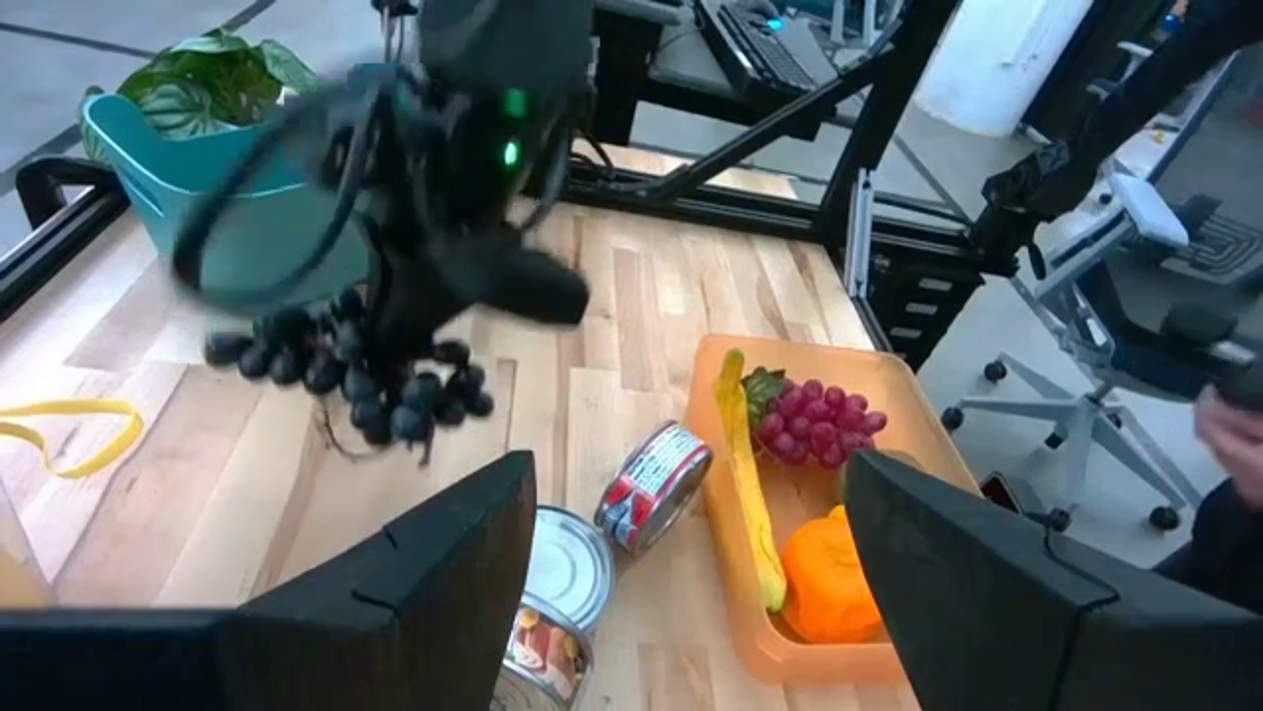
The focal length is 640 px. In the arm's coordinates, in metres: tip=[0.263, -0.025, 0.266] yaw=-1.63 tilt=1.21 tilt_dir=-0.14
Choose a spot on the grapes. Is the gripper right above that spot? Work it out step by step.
Grapes: at (366, 376)
Where the gripper would land: below the picture
Offset right in the picture ~ -0.121 m
Offset up in the picture ~ 0.179 m
Picture right, in the arm's axes = (cos(yaw), sin(yaw)) = (cos(-1.63), sin(-1.63)) = (-0.059, -0.998)
Picture up, in the arm's axes = (-sin(yaw), cos(yaw)) = (0.998, -0.059)
Move = offset right * picture right + offset up * picture up = -0.121 * (-0.059, -0.998) + 0.179 * (0.998, -0.059) = (0.186, 0.110) m
Target = tip + move = (0.263, -0.025) + (0.186, 0.110) = (0.449, 0.085) m
Length of the move = sqrt(0.186**2 + 0.110**2) = 0.216 m
Lined up (within 0.02 m)? 0.216 >= 0.02, so no
